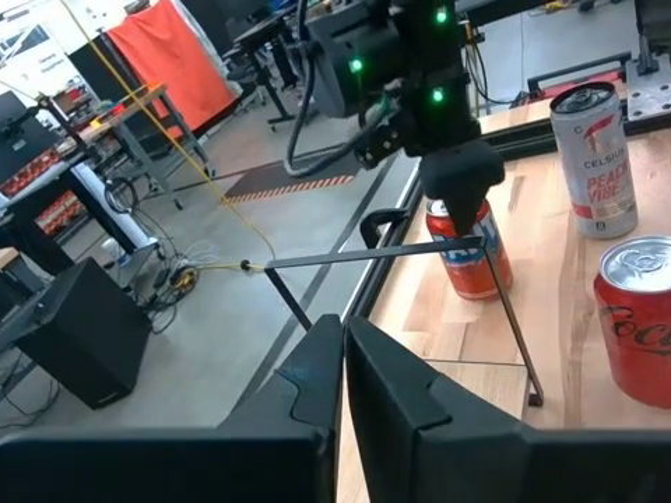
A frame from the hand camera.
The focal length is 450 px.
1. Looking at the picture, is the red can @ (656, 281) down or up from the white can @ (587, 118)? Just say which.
Down.
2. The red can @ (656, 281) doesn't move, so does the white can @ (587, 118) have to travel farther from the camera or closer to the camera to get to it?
Closer.
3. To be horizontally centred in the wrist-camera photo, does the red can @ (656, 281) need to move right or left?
Left.
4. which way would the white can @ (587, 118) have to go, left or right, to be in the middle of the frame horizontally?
Left.
